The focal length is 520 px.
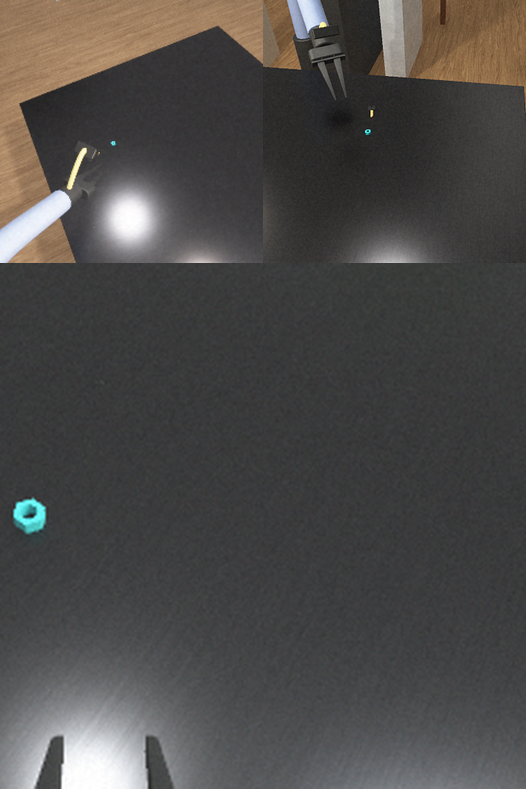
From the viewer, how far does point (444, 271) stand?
0.419m

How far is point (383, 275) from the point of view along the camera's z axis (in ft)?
1.322

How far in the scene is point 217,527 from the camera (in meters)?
0.251

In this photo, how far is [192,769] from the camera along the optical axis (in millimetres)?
182

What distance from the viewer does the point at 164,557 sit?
9.21 inches

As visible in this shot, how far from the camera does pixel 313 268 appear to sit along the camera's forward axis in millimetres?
393

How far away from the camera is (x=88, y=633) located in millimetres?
202

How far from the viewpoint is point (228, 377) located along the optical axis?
31.4cm
